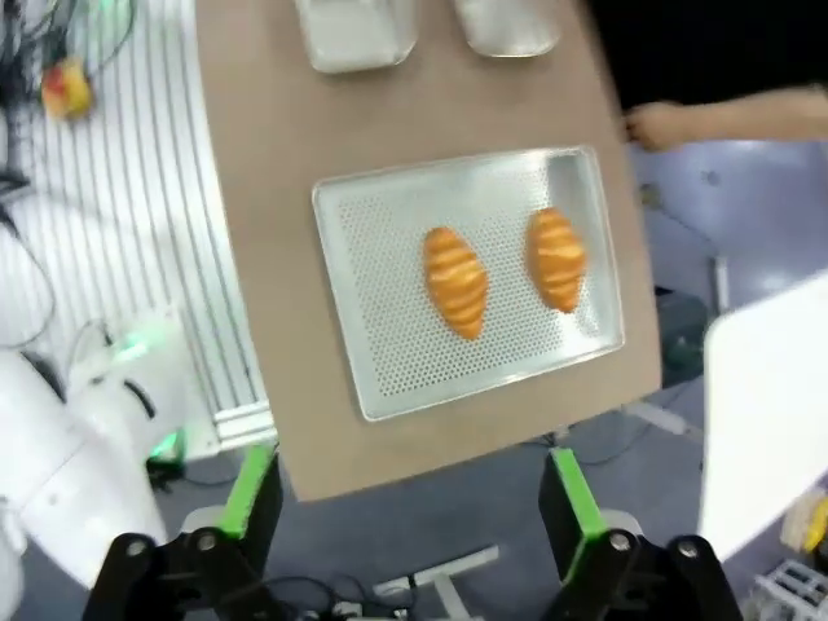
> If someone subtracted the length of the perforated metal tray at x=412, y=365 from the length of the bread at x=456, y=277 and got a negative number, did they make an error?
no
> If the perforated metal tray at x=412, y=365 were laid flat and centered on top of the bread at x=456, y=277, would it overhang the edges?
yes
